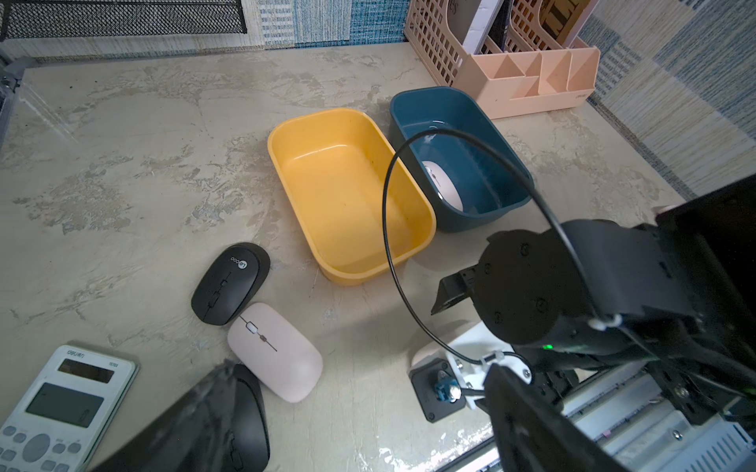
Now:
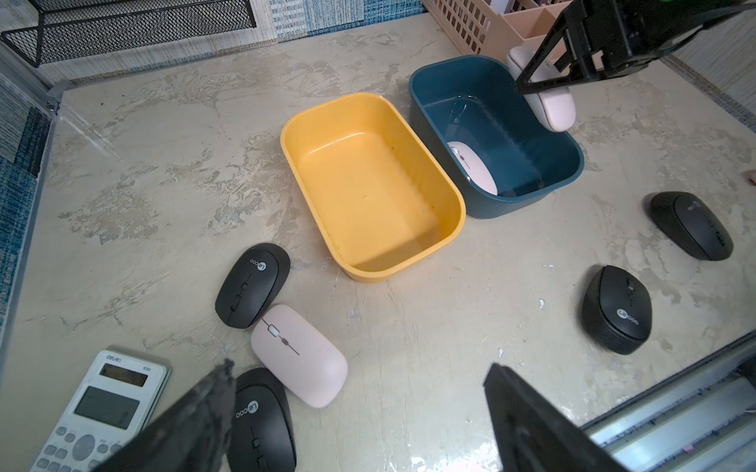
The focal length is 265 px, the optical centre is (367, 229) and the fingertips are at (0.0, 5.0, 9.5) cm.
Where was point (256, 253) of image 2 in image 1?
[237, 251]
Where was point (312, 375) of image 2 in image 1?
[288, 371]
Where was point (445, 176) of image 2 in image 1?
[419, 191]
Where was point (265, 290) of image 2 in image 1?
[245, 288]
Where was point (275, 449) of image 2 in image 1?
[249, 443]
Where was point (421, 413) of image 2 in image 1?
[389, 407]
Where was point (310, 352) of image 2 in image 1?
[287, 349]
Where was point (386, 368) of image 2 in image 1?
[358, 365]
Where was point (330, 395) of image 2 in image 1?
[305, 391]
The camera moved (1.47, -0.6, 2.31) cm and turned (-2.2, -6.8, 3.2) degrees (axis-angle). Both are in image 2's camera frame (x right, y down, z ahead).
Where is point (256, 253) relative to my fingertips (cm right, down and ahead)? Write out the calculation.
In image 1: (237, 251)
Lens distortion: small
With the camera's turn undone = (237, 251) rotated by (2.2, 6.8, -3.2) degrees = (275, 246)
Disparity in x = 275 - 256 = 19 px
Pixels from centre = 275 - 367 = -92 px
Depth = (focal length × move right - pixels from centre × move ahead) / disparity = (265 × 1.47 - (-92) × 2.31) / 19 = (389.55 - (-212.52)) / 19 = 602.07 / 19 = 31.7 cm
Right of the camera ≈ -13.2 cm
Down from the camera ≈ 2.7 cm
From the fingertips = (right, down, depth) - fingertips = (-13.2, 2.7, 31.7) - (0.0, 5.0, 9.5) = (-13.2, -2.3, 22.2) cm
Between the fingers? no
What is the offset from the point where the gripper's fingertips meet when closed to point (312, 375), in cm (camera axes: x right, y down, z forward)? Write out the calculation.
In image 1: (288, 371)
Lens distortion: small
With the camera's turn undone = (288, 371) rotated by (2.2, 6.8, -3.2) degrees = (330, 358)
Disparity in x = 330 - 312 = 18 px
Pixels from centre = 330 - 367 = -37 px
Depth = (focal length × move right - pixels from centre × move ahead) / disparity = (265 × 1.47 - (-37) × 2.31) / 18 = (389.55 - (-85.47)) / 18 = 475.02 / 18 = 26.4 cm
Right of the camera ≈ -5.5 cm
Down from the camera ≈ 13.6 cm
From the fingertips = (right, down, depth) - fingertips = (-5.5, 13.6, 26.4) - (0.0, 5.0, 9.5) = (-5.5, 8.6, 16.9) cm
Between the fingers? no
